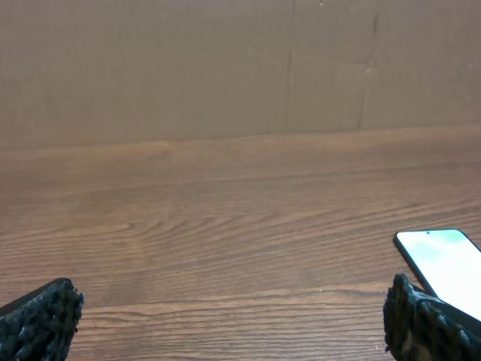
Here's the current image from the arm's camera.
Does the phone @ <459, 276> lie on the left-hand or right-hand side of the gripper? The phone @ <459, 276>? right.
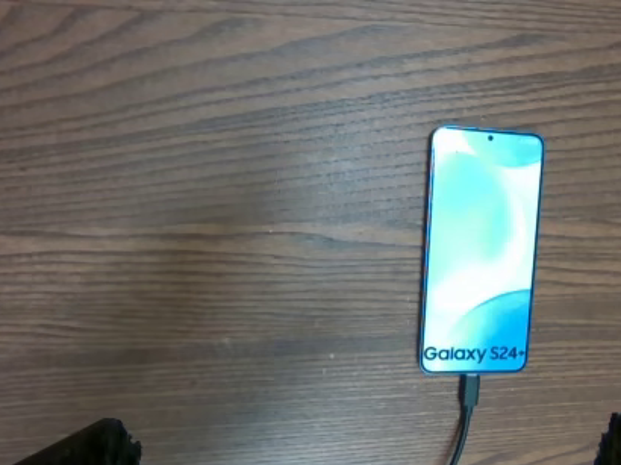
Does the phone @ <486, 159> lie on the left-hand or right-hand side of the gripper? The phone @ <486, 159>? right.
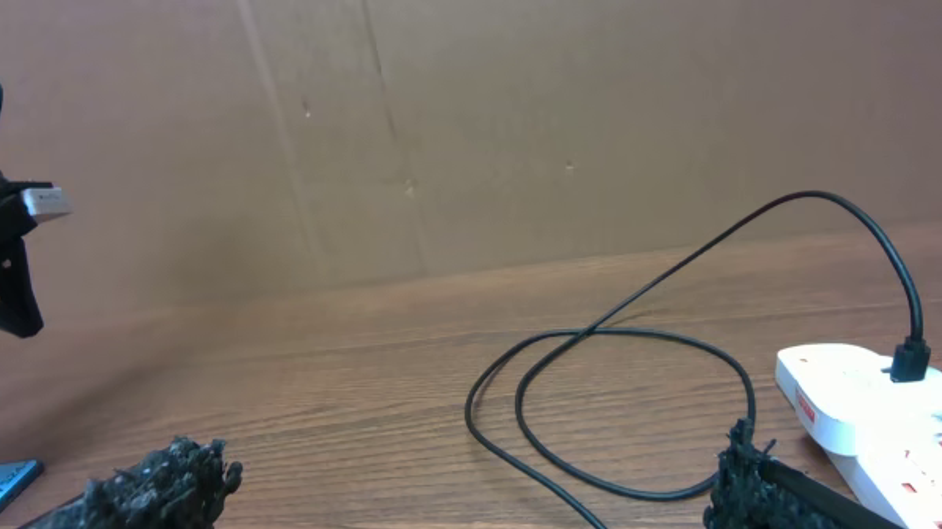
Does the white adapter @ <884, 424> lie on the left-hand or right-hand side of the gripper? The white adapter @ <884, 424>? right.
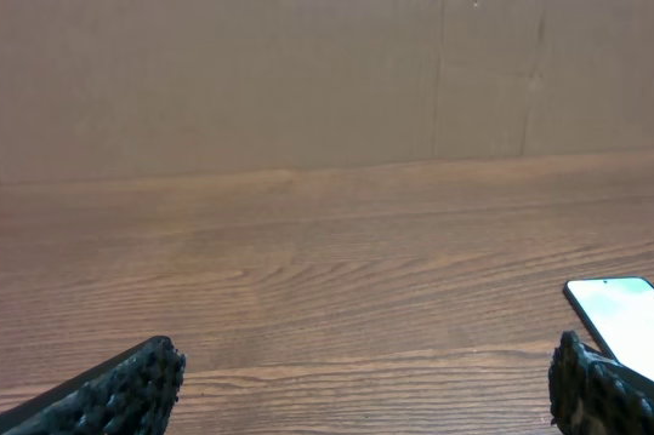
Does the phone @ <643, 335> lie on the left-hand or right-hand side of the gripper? The phone @ <643, 335>? right.
